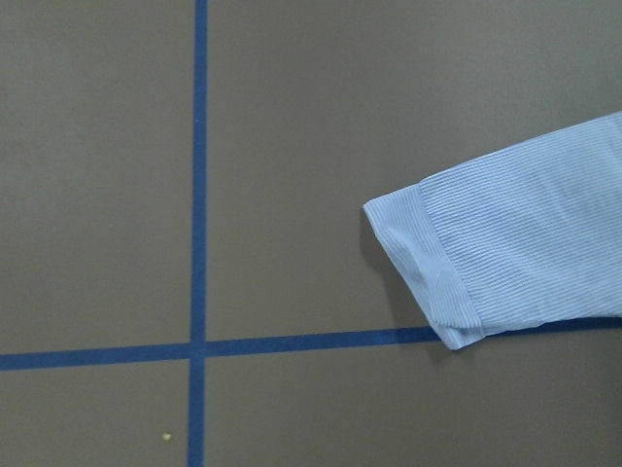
Say the depth of point (153, 92). Reply in plain English. Answer: I'd estimate 345 millimeters.
For the log: distance between point (110, 448) and point (76, 341)? Reply in plain English. Answer: About 71 millimeters apart.
What's the camera depth reading for point (366, 142)? Reply in plain English. Answer: It's about 342 millimeters away.
From where the camera is, is point (110, 448) the more distant one compared to point (58, 153)? Return a boolean. Answer: False
Note to self: check how much farther point (134, 32) is from the camera than point (76, 341). Reply in plain English. Answer: 62 millimeters behind.
Let me know the depth of point (572, 362). Reply in plain English. Answer: Roughly 307 millimeters.
